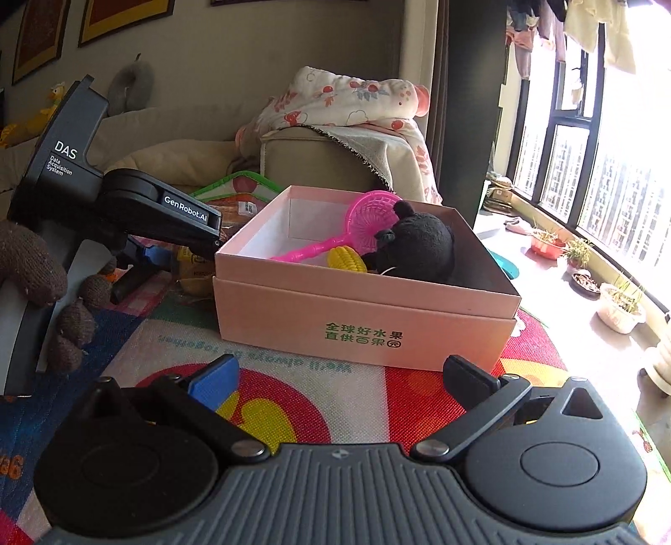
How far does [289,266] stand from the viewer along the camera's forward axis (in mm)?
180

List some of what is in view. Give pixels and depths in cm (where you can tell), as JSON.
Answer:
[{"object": "yellow toy corn", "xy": [346, 260], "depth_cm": 28.0}, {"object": "black plush", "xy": [415, 247], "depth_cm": 25.4}, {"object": "colourful play mat", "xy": [294, 398], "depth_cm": 17.8}, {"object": "pink box", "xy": [365, 310], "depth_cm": 18.6}, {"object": "patterned blanket", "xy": [348, 105], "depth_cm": 49.4}, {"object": "pink toy net", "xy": [361, 222]}]

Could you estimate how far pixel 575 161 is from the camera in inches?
79.85

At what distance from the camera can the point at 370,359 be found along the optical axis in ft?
0.673

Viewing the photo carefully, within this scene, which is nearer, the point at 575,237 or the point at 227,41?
the point at 227,41

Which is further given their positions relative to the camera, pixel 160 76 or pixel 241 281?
pixel 160 76

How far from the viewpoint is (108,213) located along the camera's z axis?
0.459 ft

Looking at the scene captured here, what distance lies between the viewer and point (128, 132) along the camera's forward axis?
97.8 centimetres

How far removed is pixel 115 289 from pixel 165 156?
1.996 feet

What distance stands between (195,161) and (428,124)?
2.027 ft

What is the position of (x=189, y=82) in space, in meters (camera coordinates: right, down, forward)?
(-0.673, -0.893, 1.069)

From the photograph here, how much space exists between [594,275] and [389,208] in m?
2.203

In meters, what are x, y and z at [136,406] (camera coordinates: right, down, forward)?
(-0.059, 0.036, 0.072)

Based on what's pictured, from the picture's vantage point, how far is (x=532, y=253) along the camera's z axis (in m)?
2.000

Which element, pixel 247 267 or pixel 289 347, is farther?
pixel 289 347

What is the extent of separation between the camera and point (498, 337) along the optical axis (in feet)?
0.612

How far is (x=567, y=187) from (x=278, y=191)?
2.842 metres

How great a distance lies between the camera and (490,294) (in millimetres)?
175
